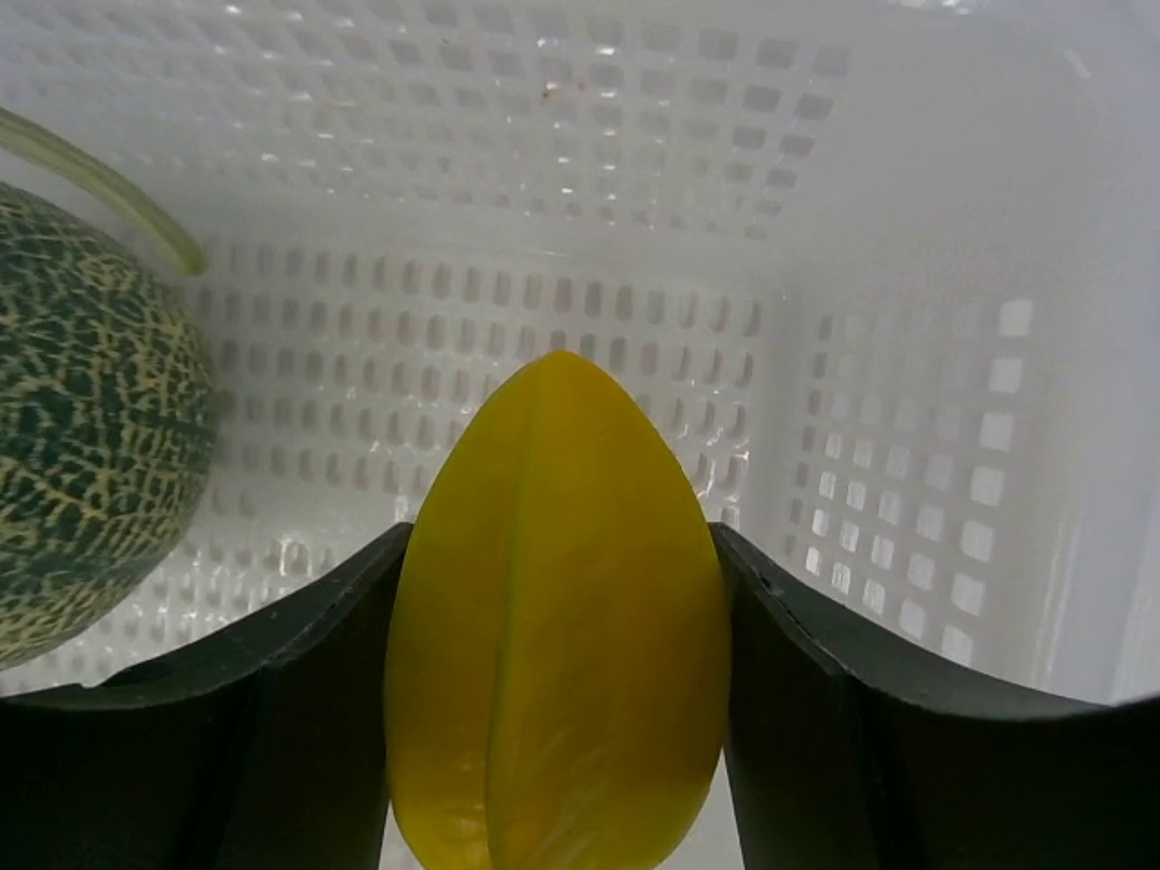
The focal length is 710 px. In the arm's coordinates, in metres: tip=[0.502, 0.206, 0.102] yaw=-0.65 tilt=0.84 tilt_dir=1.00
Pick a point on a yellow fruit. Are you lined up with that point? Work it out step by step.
Yellow fruit: at (557, 647)
Going straight down, the gripper lands at: (562, 537)
Offset right in the picture ≈ 0.004 m
Offset up in the picture ≈ -0.009 m
Picture right, in the arm's axes = (cos(yaw), sin(yaw)) = (cos(-0.65), sin(-0.65)) = (0.796, -0.605)
Picture up, in the arm's axes = (-sin(yaw), cos(yaw)) = (0.605, 0.796)
Move = offset right * picture right + offset up * picture up = 0.004 * (0.796, -0.605) + (-0.009) * (0.605, 0.796) = (-0.002, -0.010) m
Target = tip + move = (0.502, 0.206) + (-0.002, -0.010) = (0.500, 0.196) m
Length of the move = sqrt((-0.002)^2 + (-0.010)^2) = 0.010 m
Lined up (within 0.02 m)? 0.010 < 0.02, so yes
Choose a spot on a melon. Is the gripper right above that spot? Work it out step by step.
Melon: at (106, 372)
Going straight down, the gripper lands at: (562, 537)
Offset right in the picture ≈ -0.097 m
Offset up in the picture ≈ 0.035 m
Picture right, in the arm's axes = (cos(yaw), sin(yaw)) = (cos(-0.65), sin(-0.65)) = (0.796, -0.605)
Picture up, in the arm's axes = (-sin(yaw), cos(yaw)) = (0.605, 0.796)
Move = offset right * picture right + offset up * picture up = -0.097 * (0.796, -0.605) + 0.035 * (0.605, 0.796) = (-0.056, 0.087) m
Target = tip + move = (0.502, 0.206) + (-0.056, 0.087) = (0.446, 0.293) m
Length of the move = sqrt((-0.056)^2 + 0.087^2) = 0.103 m
Lined up (within 0.02 m)? 0.103 >= 0.02, so no
